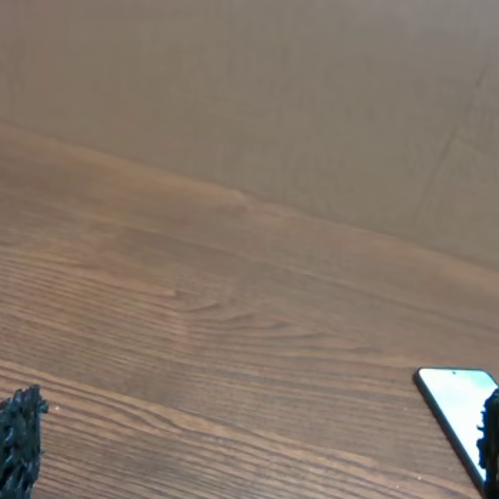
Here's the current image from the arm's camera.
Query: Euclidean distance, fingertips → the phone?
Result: about 33.2 centimetres
